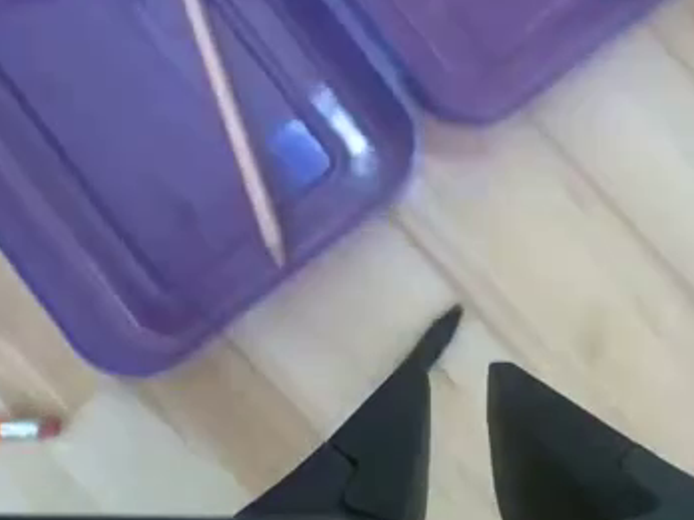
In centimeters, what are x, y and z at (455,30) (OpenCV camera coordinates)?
(4.4, -9.2, 25.8)

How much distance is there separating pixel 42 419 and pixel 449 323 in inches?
6.31

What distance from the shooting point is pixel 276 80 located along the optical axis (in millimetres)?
258

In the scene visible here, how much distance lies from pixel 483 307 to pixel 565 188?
0.193ft

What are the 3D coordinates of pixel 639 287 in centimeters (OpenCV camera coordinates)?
(11.8, 1.1, 25.2)

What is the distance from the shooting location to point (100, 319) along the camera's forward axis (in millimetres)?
237

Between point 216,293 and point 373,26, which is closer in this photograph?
point 373,26

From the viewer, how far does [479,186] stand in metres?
0.256

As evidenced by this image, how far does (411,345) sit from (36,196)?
0.509ft

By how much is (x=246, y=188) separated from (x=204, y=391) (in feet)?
0.264

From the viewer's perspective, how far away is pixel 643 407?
24.9 cm

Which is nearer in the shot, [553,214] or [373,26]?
[373,26]

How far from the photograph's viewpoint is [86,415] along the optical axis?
9.99 inches

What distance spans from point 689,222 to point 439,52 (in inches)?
4.81

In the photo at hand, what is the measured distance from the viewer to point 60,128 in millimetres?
259

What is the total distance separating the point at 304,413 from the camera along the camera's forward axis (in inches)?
9.92

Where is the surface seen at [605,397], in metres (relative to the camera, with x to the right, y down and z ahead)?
(0.103, 0.055, 0.250)

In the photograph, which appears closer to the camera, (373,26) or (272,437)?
(373,26)

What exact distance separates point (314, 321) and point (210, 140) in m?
0.081

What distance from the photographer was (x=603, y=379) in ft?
0.820

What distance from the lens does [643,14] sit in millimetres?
250
